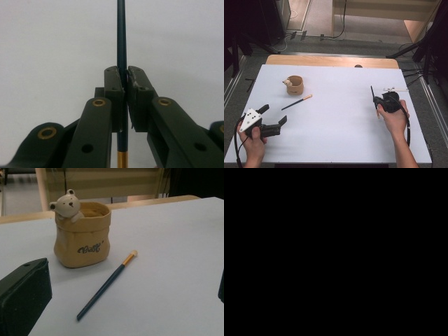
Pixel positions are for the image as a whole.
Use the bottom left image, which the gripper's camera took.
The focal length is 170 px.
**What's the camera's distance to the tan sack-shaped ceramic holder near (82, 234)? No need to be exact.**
Roughly 22cm from the viewpoint.

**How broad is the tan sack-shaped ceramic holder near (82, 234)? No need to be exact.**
Maybe 7cm.

